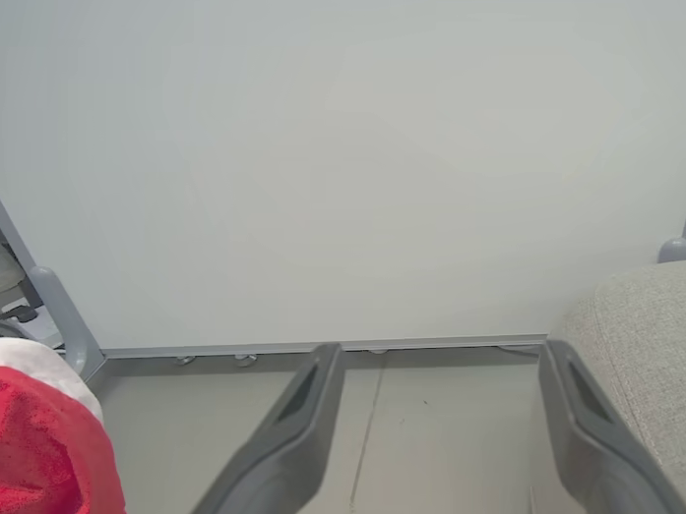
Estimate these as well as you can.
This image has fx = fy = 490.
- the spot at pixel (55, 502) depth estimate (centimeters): 26.7
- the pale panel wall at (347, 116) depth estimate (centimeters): 64.0
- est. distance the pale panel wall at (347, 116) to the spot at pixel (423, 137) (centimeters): 9.8
